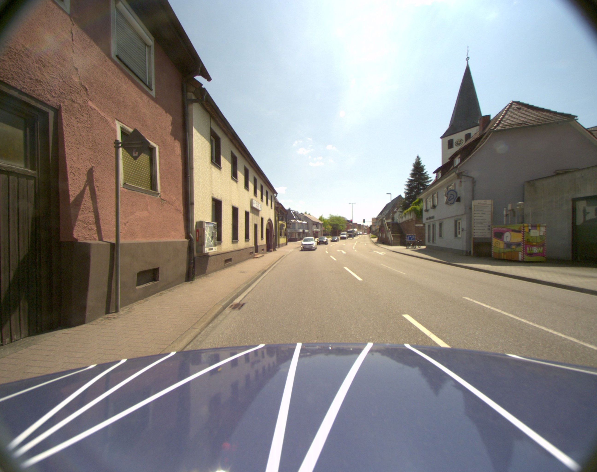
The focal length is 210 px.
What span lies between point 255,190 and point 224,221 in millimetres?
6556

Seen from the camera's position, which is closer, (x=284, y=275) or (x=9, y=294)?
(x=9, y=294)

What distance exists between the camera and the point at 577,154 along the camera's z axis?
464 inches

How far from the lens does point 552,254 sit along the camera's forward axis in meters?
11.1

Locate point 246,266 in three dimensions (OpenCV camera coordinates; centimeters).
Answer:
(-272, 144, 1073)

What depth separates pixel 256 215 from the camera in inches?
583

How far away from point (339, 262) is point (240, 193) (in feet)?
22.2

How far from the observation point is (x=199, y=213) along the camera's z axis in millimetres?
6803

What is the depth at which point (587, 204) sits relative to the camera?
993 centimetres

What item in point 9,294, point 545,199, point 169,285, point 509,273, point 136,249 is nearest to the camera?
point 9,294

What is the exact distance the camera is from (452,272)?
30.4ft

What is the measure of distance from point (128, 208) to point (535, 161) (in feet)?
64.4

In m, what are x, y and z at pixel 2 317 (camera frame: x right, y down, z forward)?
(-3.77, 1.00, 2.66)

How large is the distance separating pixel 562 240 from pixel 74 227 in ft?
60.7

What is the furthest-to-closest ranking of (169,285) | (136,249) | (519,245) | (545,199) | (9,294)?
(545,199)
(519,245)
(169,285)
(136,249)
(9,294)

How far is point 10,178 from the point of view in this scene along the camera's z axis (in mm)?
2767

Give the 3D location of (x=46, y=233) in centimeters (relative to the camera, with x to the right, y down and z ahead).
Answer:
(-365, -6, 302)

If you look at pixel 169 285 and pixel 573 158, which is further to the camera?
pixel 573 158

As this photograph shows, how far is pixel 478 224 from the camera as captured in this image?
42.7ft

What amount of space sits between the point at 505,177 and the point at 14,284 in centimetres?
1970

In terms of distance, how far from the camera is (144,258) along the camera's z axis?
4.54m

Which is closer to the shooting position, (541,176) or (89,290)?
(89,290)

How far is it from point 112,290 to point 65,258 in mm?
875
